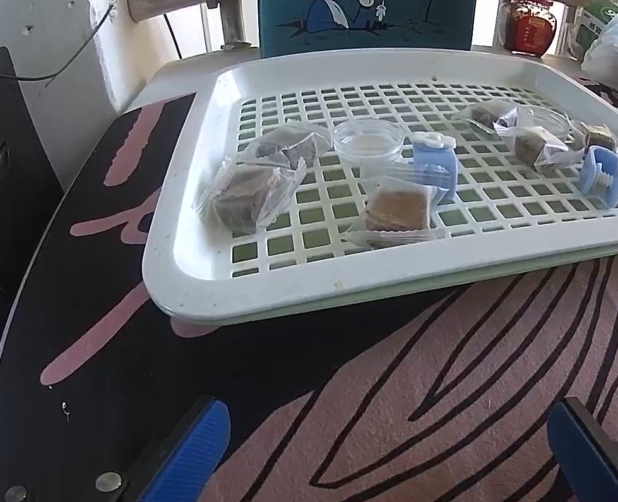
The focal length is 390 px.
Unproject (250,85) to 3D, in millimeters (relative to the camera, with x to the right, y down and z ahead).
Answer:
(-52, -135, 296)

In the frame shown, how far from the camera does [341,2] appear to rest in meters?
0.378

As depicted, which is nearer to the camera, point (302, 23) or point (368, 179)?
point (368, 179)

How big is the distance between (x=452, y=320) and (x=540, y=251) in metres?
0.046

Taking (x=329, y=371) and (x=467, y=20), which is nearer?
(x=329, y=371)

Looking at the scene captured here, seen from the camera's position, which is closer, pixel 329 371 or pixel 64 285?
pixel 329 371

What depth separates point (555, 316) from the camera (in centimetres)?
13.9

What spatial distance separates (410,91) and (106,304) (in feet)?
0.856

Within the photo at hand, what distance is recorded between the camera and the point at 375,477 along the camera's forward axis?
4.12 inches

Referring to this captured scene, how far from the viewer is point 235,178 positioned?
0.560ft

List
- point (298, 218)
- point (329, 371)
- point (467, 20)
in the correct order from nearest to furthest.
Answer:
point (329, 371)
point (298, 218)
point (467, 20)

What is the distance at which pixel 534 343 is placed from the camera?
5.14 inches

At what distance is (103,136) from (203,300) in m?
0.277

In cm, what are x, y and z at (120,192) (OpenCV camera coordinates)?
(-12.7, -4.1, 23.5)

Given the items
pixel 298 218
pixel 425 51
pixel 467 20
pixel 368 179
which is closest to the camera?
pixel 298 218

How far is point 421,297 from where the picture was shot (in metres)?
0.154

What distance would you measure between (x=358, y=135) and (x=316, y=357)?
14.1 centimetres

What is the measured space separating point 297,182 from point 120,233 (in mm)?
108

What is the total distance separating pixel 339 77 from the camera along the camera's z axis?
0.299m

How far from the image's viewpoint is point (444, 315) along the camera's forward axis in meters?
0.146

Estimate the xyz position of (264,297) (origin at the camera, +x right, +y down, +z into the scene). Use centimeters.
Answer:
(-1.4, 1.4, 11.5)

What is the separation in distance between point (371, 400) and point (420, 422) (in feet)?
0.061

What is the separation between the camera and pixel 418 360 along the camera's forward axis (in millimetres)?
133
